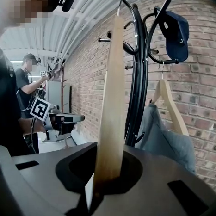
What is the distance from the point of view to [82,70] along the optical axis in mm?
1139

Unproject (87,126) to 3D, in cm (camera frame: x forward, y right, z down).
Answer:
(110.8, -33.5, 30.2)

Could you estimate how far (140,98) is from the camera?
0.688ft

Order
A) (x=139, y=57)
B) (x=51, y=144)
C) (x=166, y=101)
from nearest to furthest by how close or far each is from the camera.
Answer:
(x=166, y=101) < (x=139, y=57) < (x=51, y=144)

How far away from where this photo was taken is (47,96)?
120.1 centimetres

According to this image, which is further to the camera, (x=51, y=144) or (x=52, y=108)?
(x=51, y=144)

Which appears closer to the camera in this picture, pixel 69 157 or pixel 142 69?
pixel 69 157

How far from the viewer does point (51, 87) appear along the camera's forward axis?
1.209 m

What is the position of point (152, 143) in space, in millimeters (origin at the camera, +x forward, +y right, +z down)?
(181, 135, 105)

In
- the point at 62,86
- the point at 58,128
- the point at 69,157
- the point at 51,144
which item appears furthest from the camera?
the point at 51,144

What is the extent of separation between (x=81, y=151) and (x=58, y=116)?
0.648ft

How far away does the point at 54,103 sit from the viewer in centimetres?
130.2

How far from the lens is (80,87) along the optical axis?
47.98 inches

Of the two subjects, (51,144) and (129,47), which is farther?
(51,144)

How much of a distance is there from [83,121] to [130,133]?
1.141m

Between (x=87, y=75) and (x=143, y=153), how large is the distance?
113.3 cm

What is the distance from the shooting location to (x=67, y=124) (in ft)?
0.833

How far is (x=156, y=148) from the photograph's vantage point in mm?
147

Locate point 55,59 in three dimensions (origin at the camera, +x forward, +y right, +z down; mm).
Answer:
(1967, -2038, -1932)

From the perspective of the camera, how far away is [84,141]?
1244 mm

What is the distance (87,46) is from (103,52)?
60.0 cm

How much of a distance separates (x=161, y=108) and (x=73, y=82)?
1698 mm

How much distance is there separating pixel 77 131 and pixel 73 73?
4.587 ft
